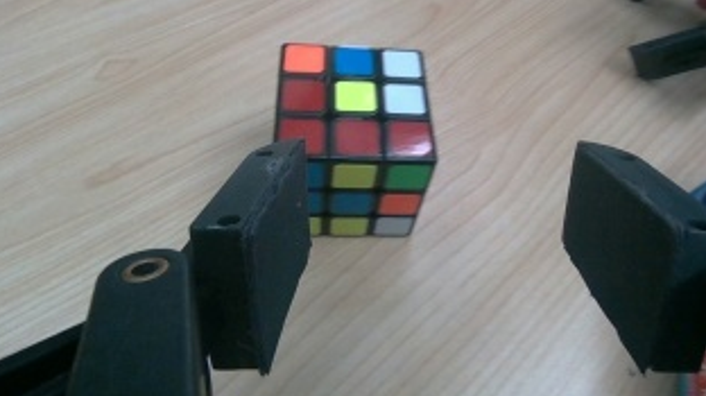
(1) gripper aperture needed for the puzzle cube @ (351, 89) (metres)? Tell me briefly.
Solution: I'd say 0.054 meters.
